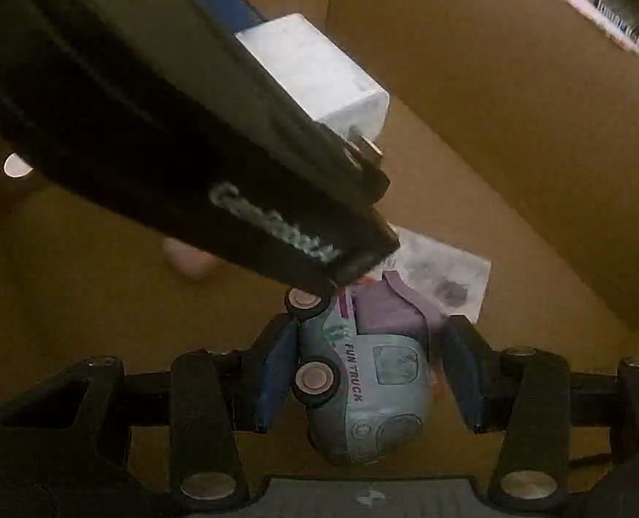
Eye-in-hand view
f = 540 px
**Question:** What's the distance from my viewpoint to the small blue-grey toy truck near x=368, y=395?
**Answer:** 124 millimeters

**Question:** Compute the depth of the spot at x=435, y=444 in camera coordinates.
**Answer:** 202 millimeters

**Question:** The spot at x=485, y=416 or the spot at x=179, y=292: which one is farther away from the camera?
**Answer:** The spot at x=179, y=292

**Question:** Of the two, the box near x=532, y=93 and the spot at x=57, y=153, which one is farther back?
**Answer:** The box near x=532, y=93

